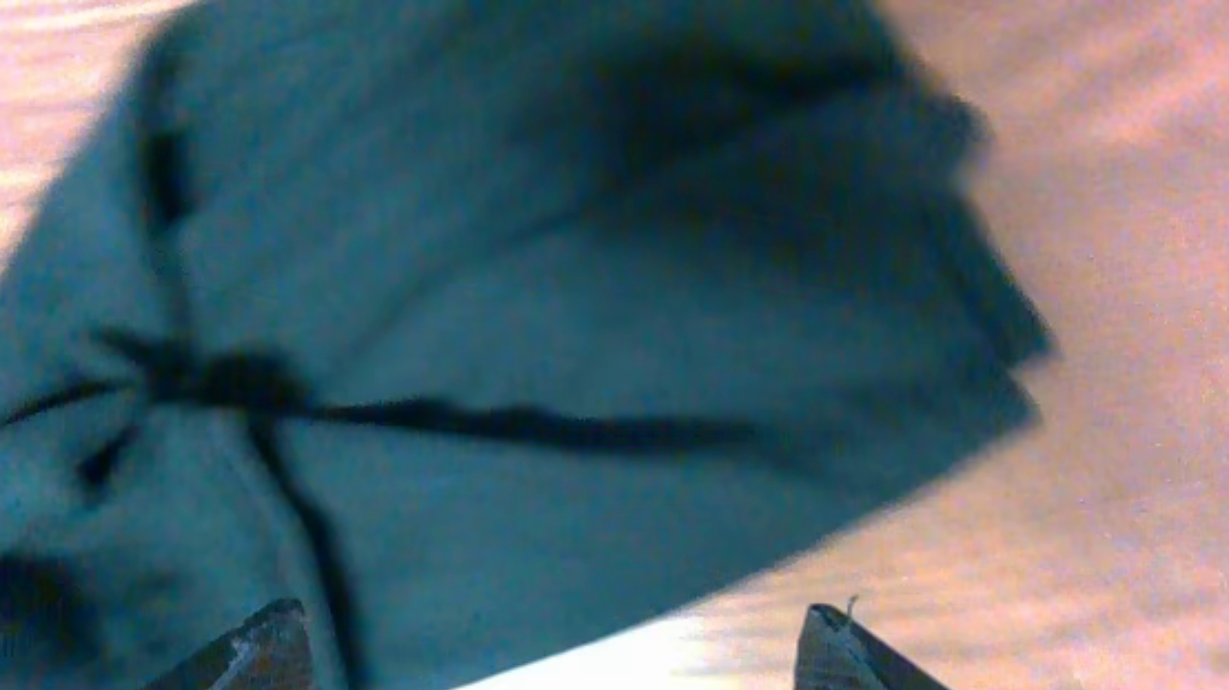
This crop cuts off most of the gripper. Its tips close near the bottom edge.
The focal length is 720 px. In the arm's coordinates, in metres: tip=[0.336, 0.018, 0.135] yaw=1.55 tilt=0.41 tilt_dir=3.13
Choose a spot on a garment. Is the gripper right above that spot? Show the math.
Garment: pixel (504, 307)
Spot straight below the gripper: (558, 491)
Gap right in the image ≈ -0.018 m
Gap up in the image ≈ 0.061 m
Image right, in the arm's axes = (cos(yaw), sin(yaw)) = (cos(1.55), sin(1.55)) = (0.021, 1.000)
Image up, in the arm's axes = (-sin(yaw), cos(yaw)) = (-1.000, 0.021)
Move = gap right * image right + gap up * image up = -0.018 * (0.021, 1.000) + 0.061 * (-1.000, 0.021) = (-0.061, -0.017) m
New position = tip + move = (0.336, 0.018) + (-0.061, -0.017) = (0.275, 0.001) m
Distance to move = sqrt((-0.061)^2 + (-0.017)^2) = 0.063 m
Lined up (within 0.02 m)? 0.063 >= 0.02, so no
